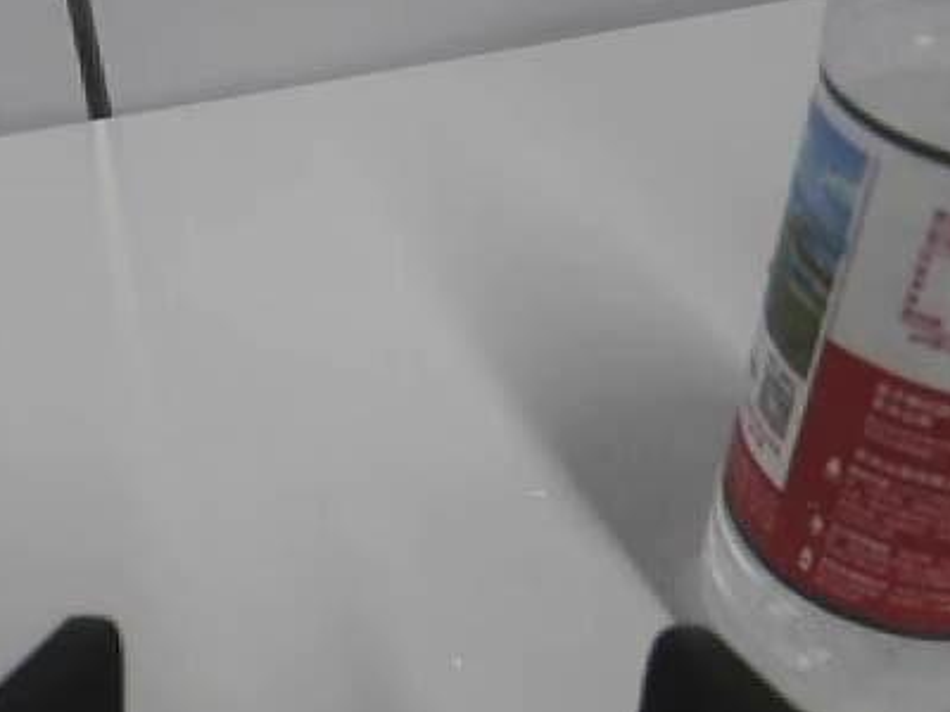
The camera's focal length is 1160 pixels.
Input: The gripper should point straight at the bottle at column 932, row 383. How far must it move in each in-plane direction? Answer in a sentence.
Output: The alignment correction needed for the bottle at column 932, row 383 in the gripper's own frame is 3.0 inches to the right and 0.4 inches up.
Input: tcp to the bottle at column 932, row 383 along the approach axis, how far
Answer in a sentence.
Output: To be level with the bottle at column 932, row 383, the gripper must still advance 2.1 inches.
